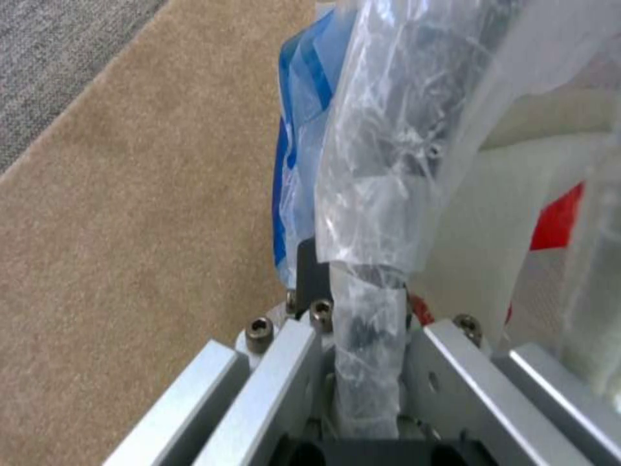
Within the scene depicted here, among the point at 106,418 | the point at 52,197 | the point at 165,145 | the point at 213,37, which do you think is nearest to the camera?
the point at 106,418

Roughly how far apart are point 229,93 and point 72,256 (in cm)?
26.4

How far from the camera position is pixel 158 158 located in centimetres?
41.1

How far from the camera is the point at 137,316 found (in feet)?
1.17

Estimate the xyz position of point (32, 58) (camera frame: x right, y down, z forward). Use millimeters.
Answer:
(-356, -170, 402)

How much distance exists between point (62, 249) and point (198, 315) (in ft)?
0.51

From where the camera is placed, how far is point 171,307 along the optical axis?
37.1 centimetres

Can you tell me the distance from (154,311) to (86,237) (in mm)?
100

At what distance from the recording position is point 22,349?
31.2 cm

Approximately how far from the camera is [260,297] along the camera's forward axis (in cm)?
41.3

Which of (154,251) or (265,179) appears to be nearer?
(154,251)

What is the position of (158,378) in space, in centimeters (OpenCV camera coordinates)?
(-16.7, 12.0, 34.8)

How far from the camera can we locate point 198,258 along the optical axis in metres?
0.40

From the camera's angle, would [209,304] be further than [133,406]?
Yes

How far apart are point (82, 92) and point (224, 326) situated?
290 mm

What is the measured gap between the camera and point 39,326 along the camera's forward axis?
0.32 meters

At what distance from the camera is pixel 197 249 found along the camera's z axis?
0.40 m

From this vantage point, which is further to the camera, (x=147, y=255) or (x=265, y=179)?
(x=265, y=179)

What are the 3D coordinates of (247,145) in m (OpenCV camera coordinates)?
(-0.091, -0.099, 0.465)

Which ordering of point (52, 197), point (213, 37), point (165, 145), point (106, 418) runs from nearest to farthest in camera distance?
point (106, 418), point (52, 197), point (165, 145), point (213, 37)

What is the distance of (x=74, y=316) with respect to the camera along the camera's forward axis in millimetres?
334

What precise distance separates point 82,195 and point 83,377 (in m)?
0.15

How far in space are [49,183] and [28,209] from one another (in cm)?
2.9
